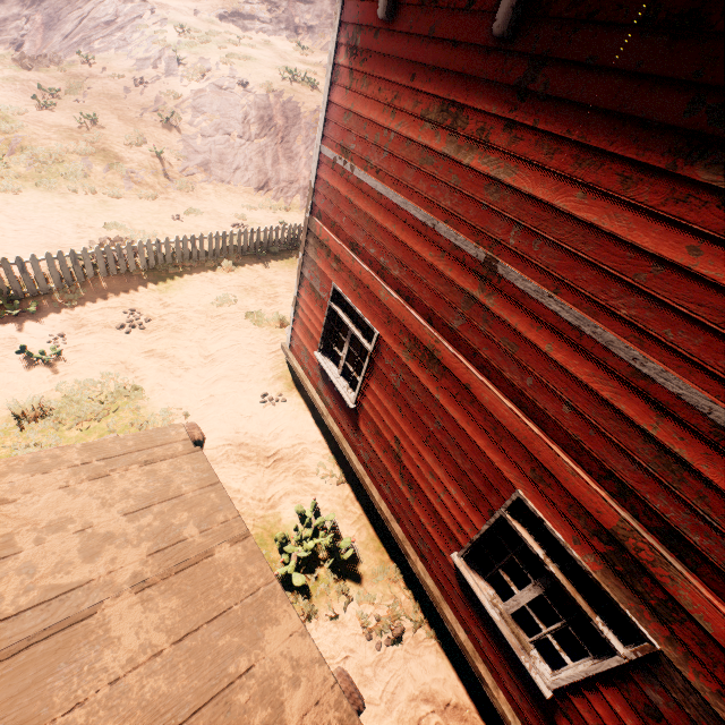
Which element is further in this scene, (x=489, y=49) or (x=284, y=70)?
(x=284, y=70)

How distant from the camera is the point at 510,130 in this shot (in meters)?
3.06

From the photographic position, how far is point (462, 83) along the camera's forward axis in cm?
336

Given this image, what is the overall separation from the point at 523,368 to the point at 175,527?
2976 mm

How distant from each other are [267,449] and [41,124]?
55.3 ft

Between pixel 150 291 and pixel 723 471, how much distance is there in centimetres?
1121

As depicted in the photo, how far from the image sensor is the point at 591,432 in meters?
2.89

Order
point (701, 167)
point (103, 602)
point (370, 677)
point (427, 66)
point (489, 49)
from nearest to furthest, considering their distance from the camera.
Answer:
point (103, 602) < point (701, 167) < point (489, 49) < point (427, 66) < point (370, 677)

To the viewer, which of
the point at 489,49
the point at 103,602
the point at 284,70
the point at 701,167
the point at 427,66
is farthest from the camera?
the point at 284,70

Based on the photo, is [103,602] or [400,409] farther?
[400,409]

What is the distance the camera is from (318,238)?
6129 mm

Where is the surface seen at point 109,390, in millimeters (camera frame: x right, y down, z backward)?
(-5017, 550, -7184)

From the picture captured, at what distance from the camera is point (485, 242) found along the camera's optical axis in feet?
11.2

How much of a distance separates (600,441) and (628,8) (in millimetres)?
2912

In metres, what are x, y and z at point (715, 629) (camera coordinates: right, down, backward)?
(2.35, 1.78, -2.42)

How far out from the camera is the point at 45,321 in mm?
8195

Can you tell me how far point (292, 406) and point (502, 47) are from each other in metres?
6.54

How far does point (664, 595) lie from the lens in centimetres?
265

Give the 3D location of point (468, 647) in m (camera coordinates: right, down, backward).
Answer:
(1.30, 3.51, -4.46)

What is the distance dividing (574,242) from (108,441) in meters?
3.62

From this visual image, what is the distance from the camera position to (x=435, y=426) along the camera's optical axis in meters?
4.42

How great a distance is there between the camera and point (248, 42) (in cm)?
2262

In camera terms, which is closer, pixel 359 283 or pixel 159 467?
pixel 159 467
